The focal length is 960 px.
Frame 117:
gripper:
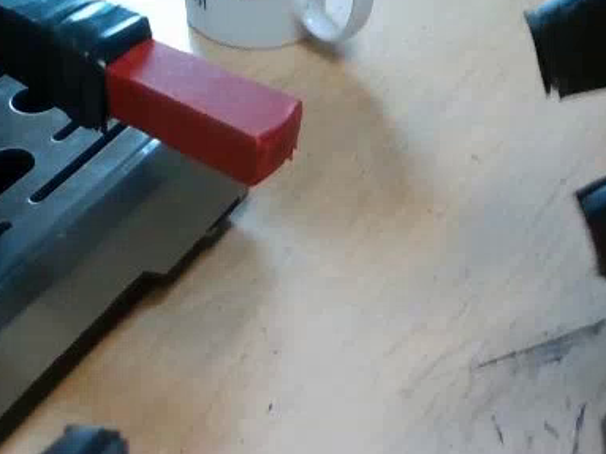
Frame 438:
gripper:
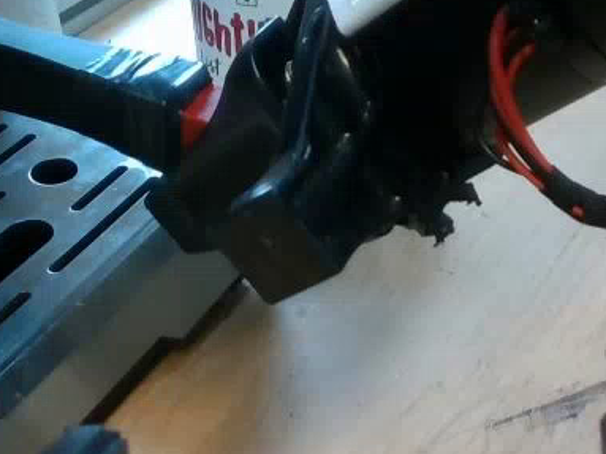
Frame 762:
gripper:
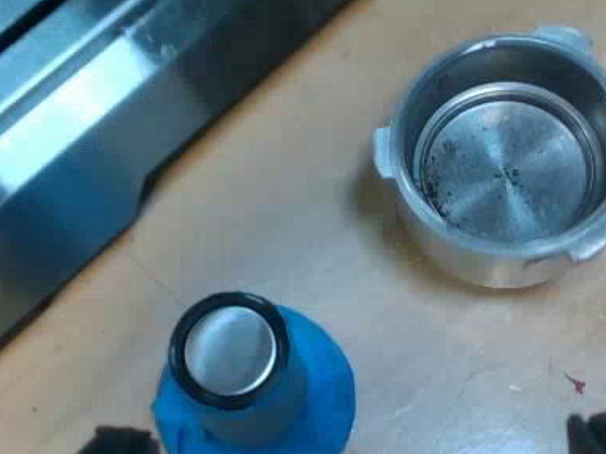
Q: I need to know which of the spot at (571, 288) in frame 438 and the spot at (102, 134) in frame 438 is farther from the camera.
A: the spot at (571, 288) in frame 438
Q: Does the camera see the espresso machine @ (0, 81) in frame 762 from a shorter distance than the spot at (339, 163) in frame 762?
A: yes
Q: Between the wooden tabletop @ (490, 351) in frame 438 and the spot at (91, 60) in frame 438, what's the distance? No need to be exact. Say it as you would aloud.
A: two hundred sixteen millimetres
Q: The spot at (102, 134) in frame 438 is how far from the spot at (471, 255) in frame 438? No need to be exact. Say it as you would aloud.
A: two hundred thirty-two millimetres
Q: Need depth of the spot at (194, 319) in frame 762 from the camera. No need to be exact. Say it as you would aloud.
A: one hundred ninety-one millimetres
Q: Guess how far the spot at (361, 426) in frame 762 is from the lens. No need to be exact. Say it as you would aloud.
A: two hundred fifty-two millimetres
